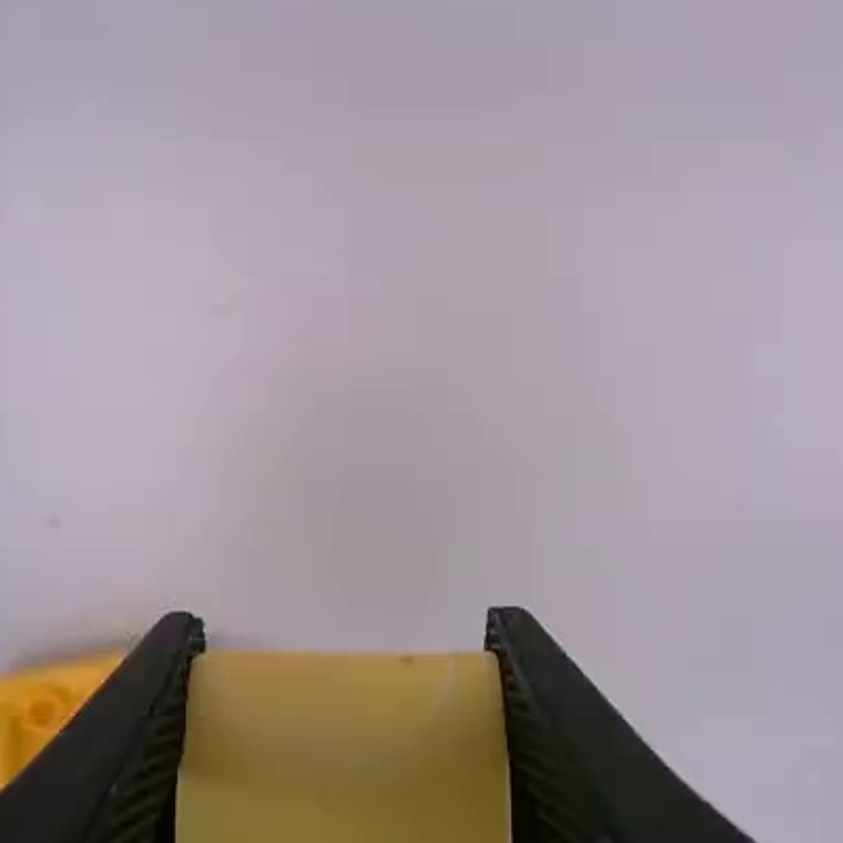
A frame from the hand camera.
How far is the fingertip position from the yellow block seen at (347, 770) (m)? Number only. 0.019
